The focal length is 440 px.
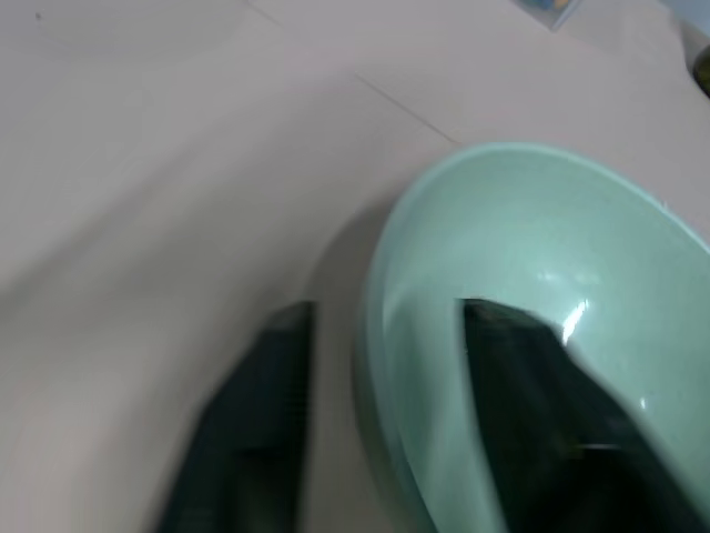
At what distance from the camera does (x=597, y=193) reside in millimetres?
159

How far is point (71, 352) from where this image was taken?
117mm

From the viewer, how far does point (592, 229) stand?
167 millimetres

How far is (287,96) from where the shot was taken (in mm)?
195

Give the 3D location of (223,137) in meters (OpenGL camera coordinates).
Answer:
(-0.049, 0.050, -0.171)

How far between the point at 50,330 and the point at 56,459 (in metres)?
0.034

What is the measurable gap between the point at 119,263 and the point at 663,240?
192 millimetres

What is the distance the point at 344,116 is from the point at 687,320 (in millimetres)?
160

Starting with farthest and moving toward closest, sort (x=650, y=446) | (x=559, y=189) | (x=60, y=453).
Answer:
(x=559, y=189), (x=60, y=453), (x=650, y=446)

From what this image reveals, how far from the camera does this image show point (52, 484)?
0.103 meters

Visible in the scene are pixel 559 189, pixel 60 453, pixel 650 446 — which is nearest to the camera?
pixel 650 446

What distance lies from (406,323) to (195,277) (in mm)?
69

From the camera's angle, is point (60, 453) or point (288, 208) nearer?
point (60, 453)

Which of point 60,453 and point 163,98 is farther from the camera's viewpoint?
point 163,98

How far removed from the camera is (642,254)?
168 mm

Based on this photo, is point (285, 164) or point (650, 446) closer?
point (650, 446)

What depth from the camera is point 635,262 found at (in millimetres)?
169

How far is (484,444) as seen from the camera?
8.1 cm

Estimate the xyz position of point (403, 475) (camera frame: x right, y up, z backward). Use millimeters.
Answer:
(9, -36, -74)

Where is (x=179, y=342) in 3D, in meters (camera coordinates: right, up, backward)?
(-0.050, -0.022, -0.128)

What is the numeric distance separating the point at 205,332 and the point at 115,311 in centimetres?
2.6

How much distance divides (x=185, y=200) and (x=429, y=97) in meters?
0.148

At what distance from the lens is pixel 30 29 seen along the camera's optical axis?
0.519 ft
